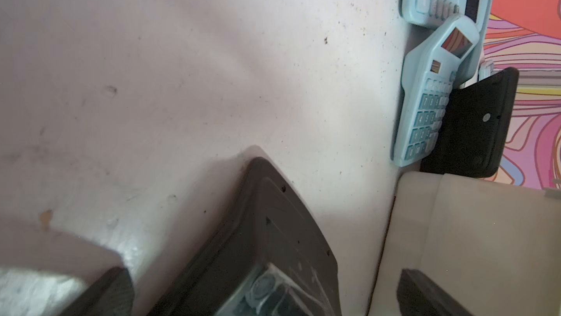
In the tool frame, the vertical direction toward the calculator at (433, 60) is up.
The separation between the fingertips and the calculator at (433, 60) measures 246mm.
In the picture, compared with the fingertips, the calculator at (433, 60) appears higher.
